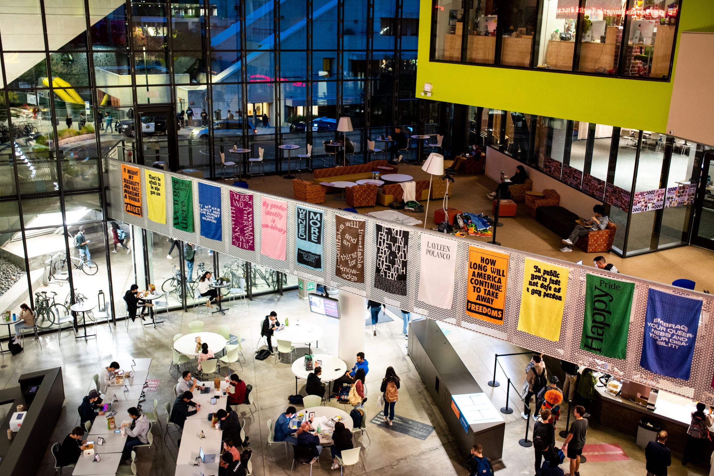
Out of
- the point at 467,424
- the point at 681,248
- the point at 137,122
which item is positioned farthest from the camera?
the point at 137,122

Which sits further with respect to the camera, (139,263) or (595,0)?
(139,263)

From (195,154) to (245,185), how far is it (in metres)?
2.71

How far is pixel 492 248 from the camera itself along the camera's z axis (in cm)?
1062

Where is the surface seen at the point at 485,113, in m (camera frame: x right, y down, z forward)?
(4.70, -4.55, 23.23)

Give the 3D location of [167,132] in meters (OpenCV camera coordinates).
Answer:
(-5.75, -3.22, 19.28)

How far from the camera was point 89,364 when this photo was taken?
16.9 m

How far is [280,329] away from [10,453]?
22.8 ft

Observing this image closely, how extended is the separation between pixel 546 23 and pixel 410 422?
954 centimetres

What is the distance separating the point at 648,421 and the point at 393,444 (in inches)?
213

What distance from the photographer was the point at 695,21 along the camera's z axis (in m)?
11.1

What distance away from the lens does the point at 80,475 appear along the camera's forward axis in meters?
11.4

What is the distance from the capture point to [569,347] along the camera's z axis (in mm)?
10283

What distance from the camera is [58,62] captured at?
1687 cm

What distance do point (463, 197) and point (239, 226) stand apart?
8.78 m

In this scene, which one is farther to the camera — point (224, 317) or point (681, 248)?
point (224, 317)

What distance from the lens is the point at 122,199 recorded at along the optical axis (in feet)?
55.6

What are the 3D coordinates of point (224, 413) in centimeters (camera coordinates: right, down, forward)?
(-263, 349, 1262)

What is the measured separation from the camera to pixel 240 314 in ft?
64.4

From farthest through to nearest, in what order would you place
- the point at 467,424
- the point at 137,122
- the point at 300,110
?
the point at 300,110
the point at 137,122
the point at 467,424

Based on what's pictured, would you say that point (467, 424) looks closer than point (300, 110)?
Yes

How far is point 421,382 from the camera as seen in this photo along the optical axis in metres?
16.1

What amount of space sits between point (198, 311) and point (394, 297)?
31.9 feet
